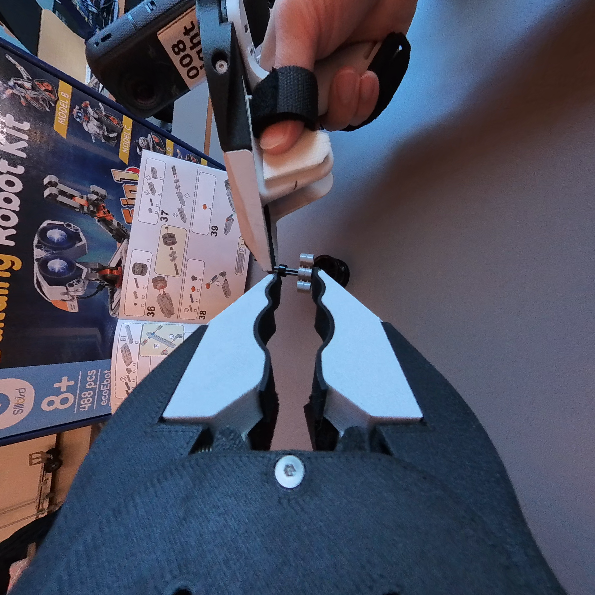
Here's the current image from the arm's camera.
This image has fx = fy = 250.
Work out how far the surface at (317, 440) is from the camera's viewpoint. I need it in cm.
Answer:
21.7 centimeters or so.
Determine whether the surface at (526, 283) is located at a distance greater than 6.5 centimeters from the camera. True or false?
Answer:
true
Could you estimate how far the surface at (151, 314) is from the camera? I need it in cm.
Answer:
About 27.1 centimeters from the camera.
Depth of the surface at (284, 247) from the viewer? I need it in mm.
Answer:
274 millimeters, roughly.
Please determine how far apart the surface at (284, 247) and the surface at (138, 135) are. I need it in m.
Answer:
My estimate is 0.193 meters.
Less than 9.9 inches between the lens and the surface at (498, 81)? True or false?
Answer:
true
